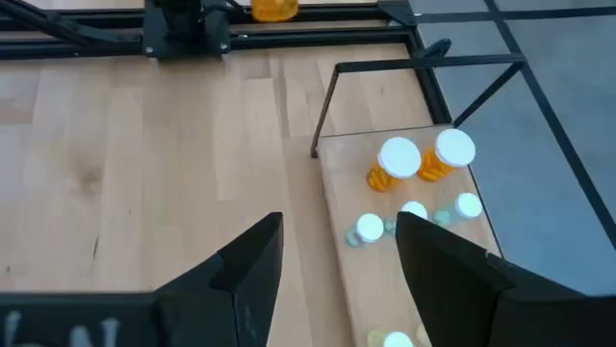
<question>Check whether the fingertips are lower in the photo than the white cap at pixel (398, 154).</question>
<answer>Yes.</answer>
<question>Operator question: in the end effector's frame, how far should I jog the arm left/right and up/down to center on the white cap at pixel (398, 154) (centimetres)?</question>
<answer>Right 8.9 cm, then down 4.6 cm.</answer>
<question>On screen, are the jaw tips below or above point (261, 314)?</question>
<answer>Above.</answer>
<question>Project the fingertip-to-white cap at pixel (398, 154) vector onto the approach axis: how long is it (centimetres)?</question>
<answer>22.1 cm.</answer>
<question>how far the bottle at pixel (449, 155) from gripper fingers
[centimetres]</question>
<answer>27.8 cm.</answer>
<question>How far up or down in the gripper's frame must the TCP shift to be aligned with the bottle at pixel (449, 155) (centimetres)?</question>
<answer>Down 4.9 cm.</answer>
